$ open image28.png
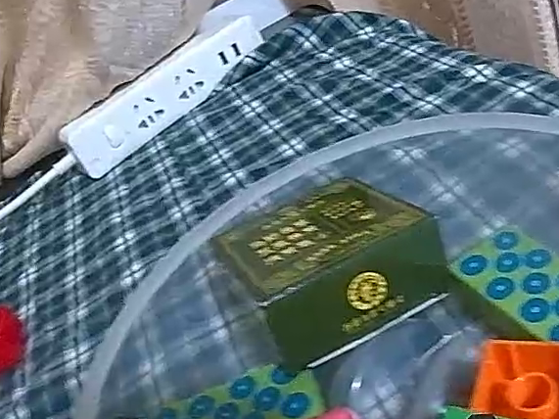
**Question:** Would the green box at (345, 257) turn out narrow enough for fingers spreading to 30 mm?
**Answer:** no

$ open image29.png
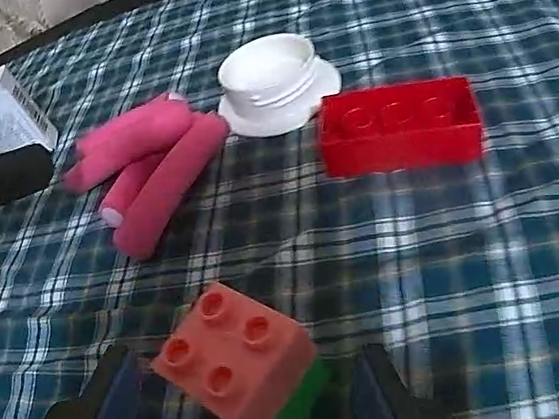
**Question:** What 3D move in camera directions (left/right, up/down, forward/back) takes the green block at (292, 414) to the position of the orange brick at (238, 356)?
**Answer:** left: 15 mm; up: 21 mm; back: 13 mm

